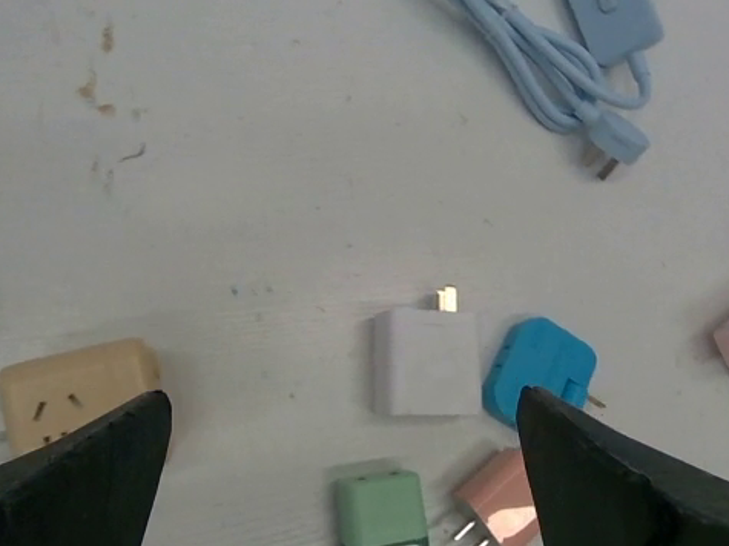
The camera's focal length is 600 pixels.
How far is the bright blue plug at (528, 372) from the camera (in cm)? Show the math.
Real size: about 6.0 cm
Endpoints: (497, 357), (585, 401)
Size in the image = sqrt((585 - 497)^2 + (401 - 357)^2) = 98 px
Distance = focal length * real size / size in the image = 600 * 6.0 / 98 = 36.7 cm
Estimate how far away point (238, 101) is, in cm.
33.7
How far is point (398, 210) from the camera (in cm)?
35.4
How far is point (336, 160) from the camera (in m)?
0.348
